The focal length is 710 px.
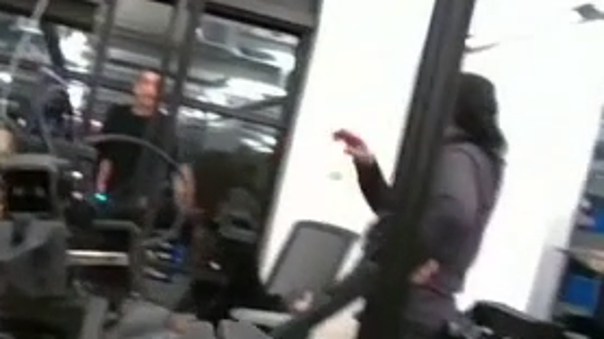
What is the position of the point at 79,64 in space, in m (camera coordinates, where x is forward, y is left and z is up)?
(4.416, 1.430, 0.685)

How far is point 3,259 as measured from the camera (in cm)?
51.1

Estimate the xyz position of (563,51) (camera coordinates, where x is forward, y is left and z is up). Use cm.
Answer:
(441.3, -143.5, 65.4)

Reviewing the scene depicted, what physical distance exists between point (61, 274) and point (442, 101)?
455 millimetres

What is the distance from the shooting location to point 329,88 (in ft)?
15.59

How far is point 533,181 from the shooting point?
4.38 meters

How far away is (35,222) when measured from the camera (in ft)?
1.82

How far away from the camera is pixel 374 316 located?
79.8 centimetres

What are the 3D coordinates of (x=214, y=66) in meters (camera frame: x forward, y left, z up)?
(4.817, 0.609, 0.696)

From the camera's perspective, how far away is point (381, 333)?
2.622ft

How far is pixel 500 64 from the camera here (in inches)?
172.41

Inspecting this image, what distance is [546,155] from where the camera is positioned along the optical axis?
438.8cm

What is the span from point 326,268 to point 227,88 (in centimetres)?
223.8

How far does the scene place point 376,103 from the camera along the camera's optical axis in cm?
468.4
